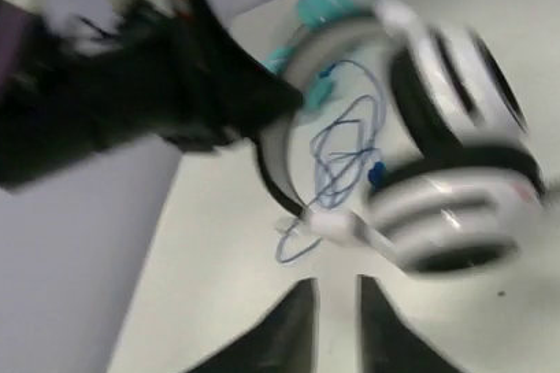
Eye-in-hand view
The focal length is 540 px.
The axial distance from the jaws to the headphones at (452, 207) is 0.10 metres.
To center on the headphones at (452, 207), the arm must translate right.
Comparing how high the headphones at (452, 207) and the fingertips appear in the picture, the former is higher.
